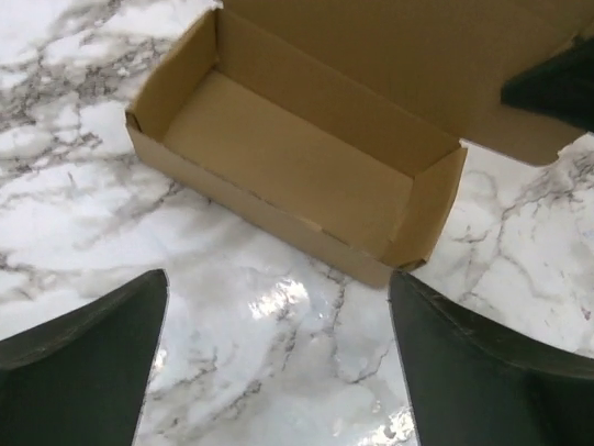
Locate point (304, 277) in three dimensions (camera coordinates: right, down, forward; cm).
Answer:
(0.5, 3.4, 27.0)

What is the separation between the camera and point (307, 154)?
0.298 metres

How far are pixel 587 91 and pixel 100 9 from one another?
316 mm

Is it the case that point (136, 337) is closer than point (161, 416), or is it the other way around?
point (136, 337)

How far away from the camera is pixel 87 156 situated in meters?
0.269

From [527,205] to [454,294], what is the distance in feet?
0.341

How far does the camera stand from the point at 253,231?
0.274m

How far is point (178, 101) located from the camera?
0.280m

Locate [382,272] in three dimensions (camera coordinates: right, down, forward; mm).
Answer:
(50, 29, 252)

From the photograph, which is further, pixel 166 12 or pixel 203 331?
pixel 166 12

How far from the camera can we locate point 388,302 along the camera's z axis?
0.905ft

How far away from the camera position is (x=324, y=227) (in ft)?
0.926

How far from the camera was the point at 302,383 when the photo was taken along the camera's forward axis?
246 mm

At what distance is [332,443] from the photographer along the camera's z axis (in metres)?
0.237

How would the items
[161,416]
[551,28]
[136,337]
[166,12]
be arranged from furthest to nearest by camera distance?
1. [166,12]
2. [161,416]
3. [551,28]
4. [136,337]

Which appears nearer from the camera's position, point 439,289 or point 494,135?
point 494,135

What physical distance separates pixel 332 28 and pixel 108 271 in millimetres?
187

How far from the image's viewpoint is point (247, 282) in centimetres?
26.1

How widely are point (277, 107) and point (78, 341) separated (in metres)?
0.243

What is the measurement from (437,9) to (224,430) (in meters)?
0.239

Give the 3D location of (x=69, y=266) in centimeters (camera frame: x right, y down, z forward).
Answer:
(-12.9, 2.5, 24.2)

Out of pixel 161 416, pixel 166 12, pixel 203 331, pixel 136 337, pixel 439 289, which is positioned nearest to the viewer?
pixel 136 337

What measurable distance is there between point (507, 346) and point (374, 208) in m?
0.216
